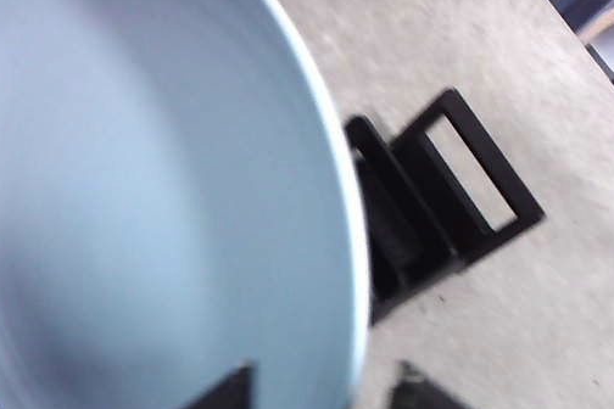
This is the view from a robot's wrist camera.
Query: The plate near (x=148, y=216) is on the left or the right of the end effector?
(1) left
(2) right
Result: (1)
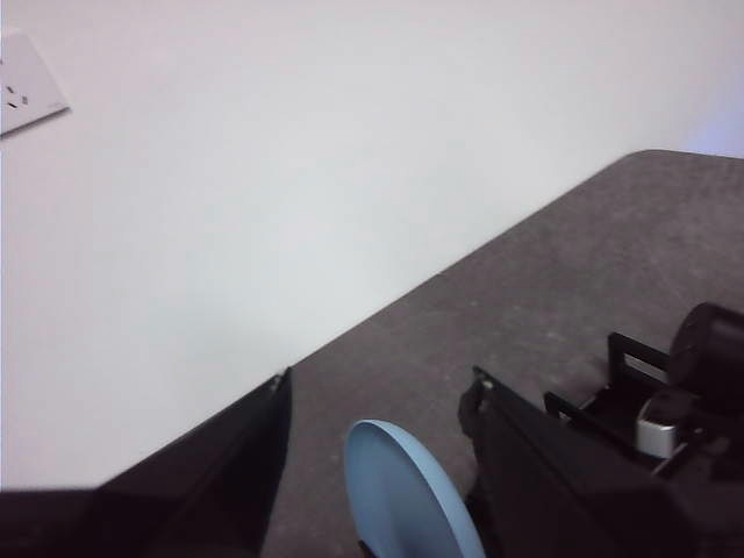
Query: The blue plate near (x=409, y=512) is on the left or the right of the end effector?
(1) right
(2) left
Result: (1)
